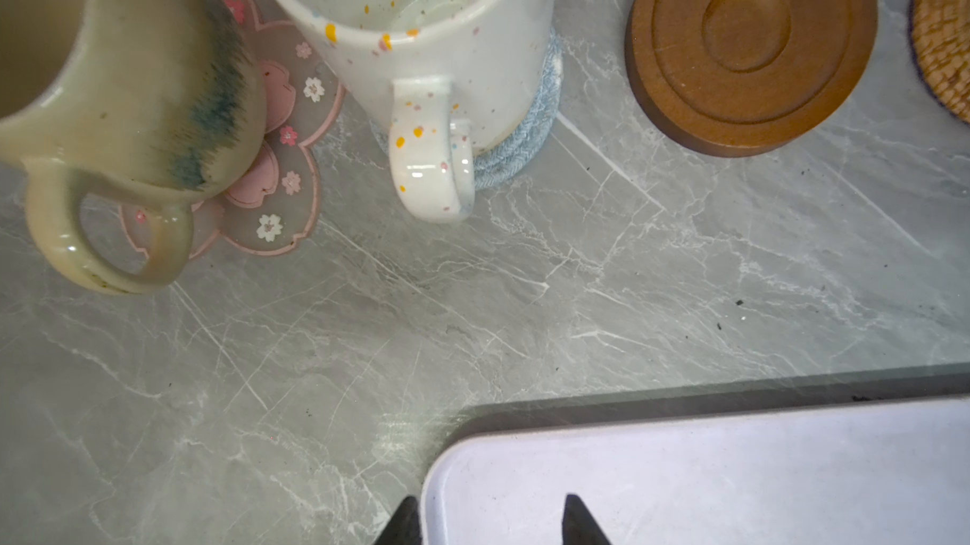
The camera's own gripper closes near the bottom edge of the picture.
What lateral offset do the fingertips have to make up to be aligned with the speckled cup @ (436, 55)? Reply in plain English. Close to 1.3 cm to the left.
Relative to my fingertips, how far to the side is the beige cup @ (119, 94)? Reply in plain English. I'd say 12.2 cm to the left.
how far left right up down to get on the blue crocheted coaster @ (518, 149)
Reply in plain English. I'd say 1.6 cm to the right and 7.6 cm up.
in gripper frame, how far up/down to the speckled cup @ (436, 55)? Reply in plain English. The up/down offset of the speckled cup @ (436, 55) from the tool axis, in gripper coordinates, is 10.2 cm up.
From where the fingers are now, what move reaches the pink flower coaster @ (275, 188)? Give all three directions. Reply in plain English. The move is 11.7 cm to the left, 5.6 cm up and 14.7 cm forward.
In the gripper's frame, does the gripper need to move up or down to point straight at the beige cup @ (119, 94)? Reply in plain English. To aim directly at the beige cup @ (119, 94), the end effector must shift, in its own frame, up.
